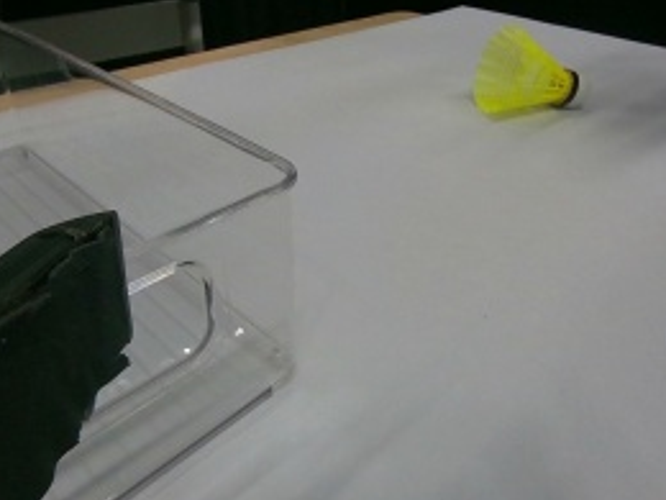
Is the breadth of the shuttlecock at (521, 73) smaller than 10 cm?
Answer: yep
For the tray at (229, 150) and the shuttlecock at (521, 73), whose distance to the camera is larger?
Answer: the shuttlecock
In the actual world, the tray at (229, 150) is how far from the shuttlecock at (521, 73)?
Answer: 28 cm
